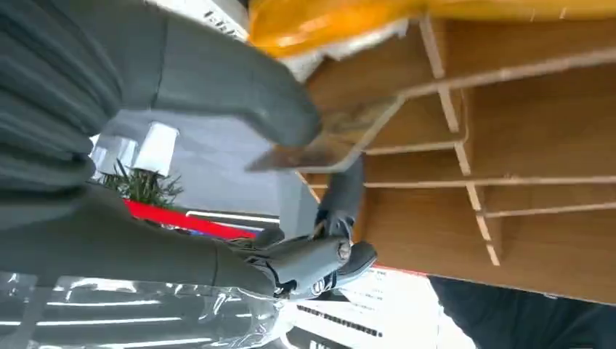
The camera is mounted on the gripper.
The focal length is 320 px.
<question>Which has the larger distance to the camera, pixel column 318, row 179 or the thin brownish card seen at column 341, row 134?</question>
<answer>Pixel column 318, row 179</answer>
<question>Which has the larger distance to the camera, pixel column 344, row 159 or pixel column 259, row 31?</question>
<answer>Pixel column 259, row 31</answer>
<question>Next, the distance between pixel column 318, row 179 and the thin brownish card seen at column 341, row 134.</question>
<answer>8.3cm</answer>
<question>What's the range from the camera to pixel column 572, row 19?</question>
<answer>10.6cm</answer>
